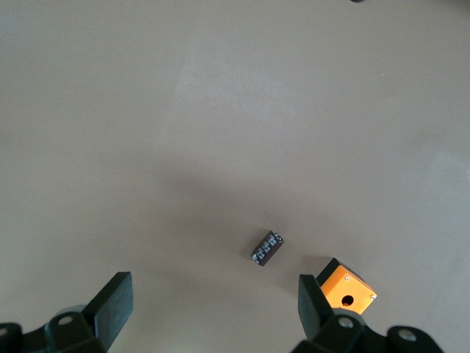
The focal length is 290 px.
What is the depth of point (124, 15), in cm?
46.9
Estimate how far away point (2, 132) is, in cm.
50.2
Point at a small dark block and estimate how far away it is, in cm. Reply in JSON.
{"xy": [272, 242], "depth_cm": 50.8}
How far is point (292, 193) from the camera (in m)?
0.520
